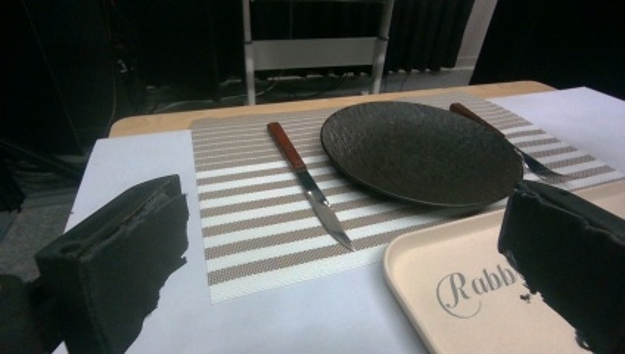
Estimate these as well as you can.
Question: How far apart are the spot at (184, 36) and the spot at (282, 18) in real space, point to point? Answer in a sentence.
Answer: They're about 22.9 in apart.

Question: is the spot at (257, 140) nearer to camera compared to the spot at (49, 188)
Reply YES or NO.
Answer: YES

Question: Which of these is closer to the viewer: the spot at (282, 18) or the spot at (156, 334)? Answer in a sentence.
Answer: Pretty sure it's the spot at (156, 334).

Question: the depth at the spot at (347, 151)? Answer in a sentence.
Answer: That's 13.4 in.

